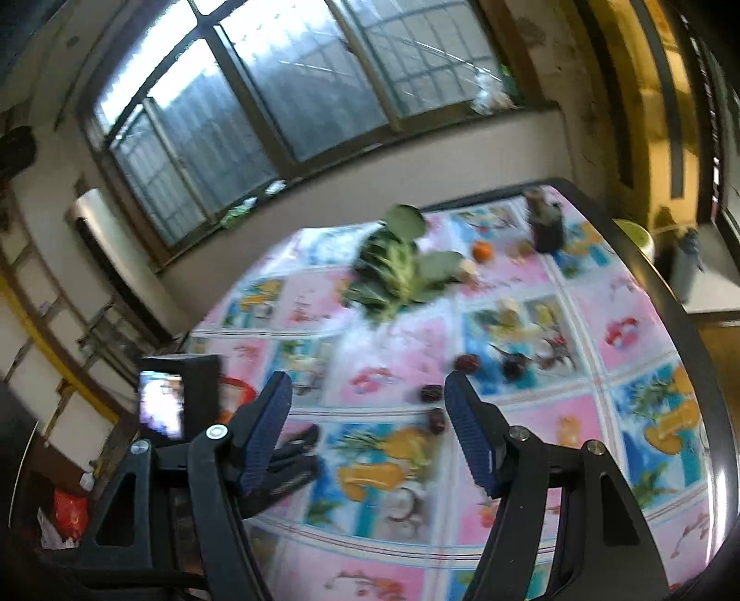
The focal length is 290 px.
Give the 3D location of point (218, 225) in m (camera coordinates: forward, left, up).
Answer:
(1.440, 0.854, 0.455)

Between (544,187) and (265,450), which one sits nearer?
(265,450)

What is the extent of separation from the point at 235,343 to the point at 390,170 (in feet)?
3.129

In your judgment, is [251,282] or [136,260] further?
[136,260]

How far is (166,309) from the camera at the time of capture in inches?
62.43

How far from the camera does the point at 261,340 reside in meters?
0.438

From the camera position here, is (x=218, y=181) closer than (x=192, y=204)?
Yes

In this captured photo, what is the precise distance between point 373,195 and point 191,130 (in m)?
1.182

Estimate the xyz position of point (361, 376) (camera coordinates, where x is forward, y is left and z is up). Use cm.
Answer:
(31.7, 0.6, -8.1)

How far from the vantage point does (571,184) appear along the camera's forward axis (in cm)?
42.2

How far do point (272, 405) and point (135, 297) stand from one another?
191.8 cm

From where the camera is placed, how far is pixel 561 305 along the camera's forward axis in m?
0.261

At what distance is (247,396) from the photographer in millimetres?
337

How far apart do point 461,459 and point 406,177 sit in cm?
111.7

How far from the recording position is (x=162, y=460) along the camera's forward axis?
0.198 ft

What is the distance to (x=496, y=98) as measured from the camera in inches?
31.63

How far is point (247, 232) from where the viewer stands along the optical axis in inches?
54.44

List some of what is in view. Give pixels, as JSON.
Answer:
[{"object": "dark-edged table", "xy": [684, 323]}]
